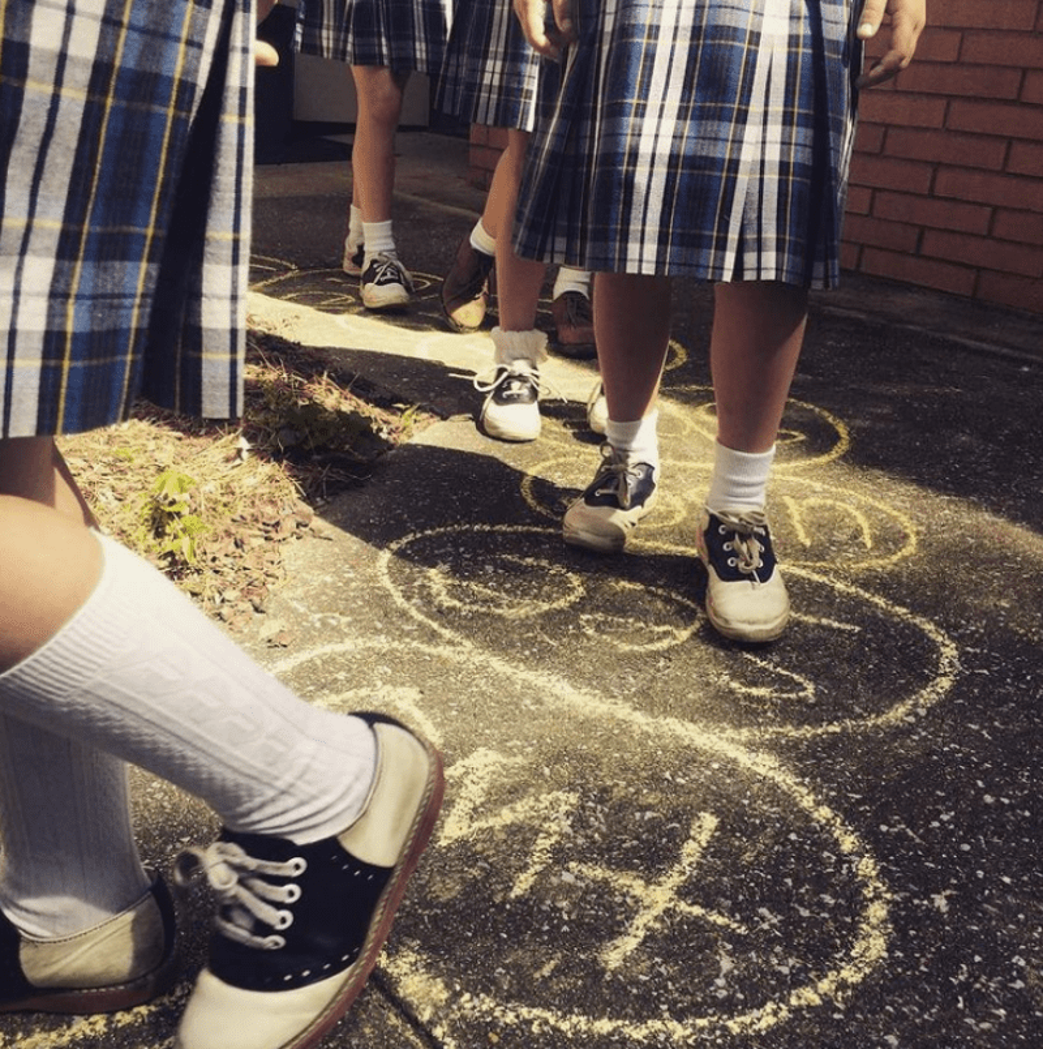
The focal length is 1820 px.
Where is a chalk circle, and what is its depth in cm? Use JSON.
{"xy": [668, 624], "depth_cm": 176.0}
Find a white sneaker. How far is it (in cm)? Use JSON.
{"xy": [742, 576], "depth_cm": 174.4}
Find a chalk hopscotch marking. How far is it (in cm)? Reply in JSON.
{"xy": [660, 630], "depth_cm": 174.7}
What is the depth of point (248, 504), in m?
1.929
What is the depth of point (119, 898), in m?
1.303
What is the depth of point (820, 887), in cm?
142.5
